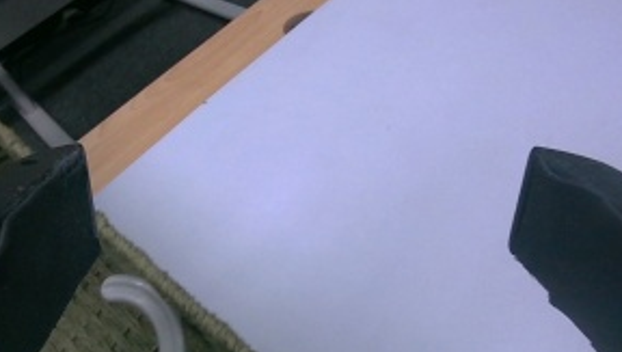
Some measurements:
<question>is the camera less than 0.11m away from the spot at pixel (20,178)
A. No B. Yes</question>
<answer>B</answer>
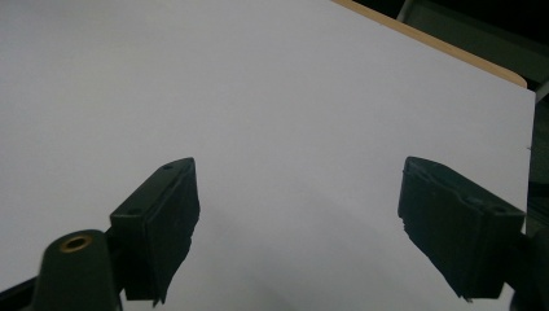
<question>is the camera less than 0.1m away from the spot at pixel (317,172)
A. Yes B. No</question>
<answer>B</answer>
